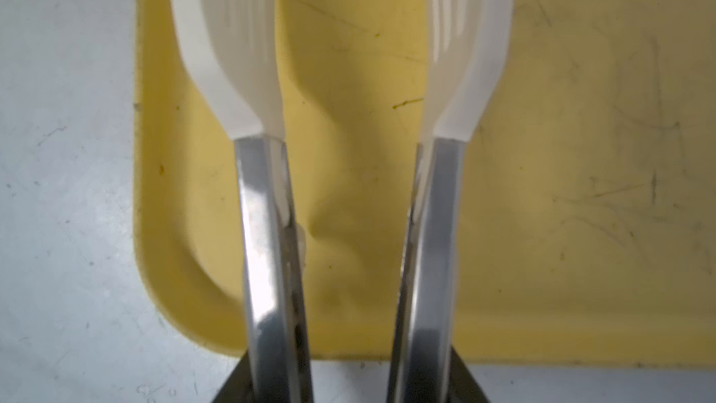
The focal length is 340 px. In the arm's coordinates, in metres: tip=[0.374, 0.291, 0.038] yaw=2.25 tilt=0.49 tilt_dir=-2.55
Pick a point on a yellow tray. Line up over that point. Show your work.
Yellow tray: pixel (657, 235)
Going straight down, the gripper lands at: (350, 325)
Offset right in the image ≈ 0.100 m
Offset up in the image ≈ 0.027 m
Image right, in the arm's axes = (cos(yaw), sin(yaw)) = (cos(2.25), sin(2.25)) = (-0.628, 0.778)
Image up, in the arm's axes = (-sin(yaw), cos(yaw)) = (-0.778, -0.628)
Move = offset right · image right + offset up · image up = 0.100 · (-0.628, 0.778) + 0.027 · (-0.778, -0.628) = (-0.084, 0.061) m
Goal = tip + move = (0.374, 0.291) + (-0.084, 0.061) = (0.290, 0.352) m
Distance to move = √((-0.084)² + 0.061²) = 0.104 m
Lined up to begin with (within 0.02 m)? 0.104 ≥ 0.02, so no
